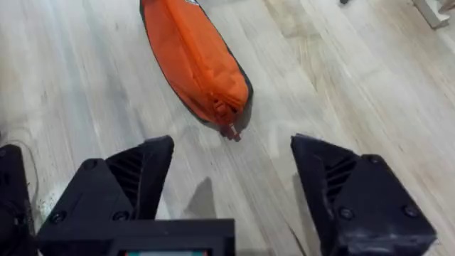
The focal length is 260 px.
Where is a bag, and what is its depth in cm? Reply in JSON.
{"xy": [204, 74], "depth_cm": 25.9}
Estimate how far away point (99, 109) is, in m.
0.349
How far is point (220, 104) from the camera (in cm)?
26.5
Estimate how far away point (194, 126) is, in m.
0.330
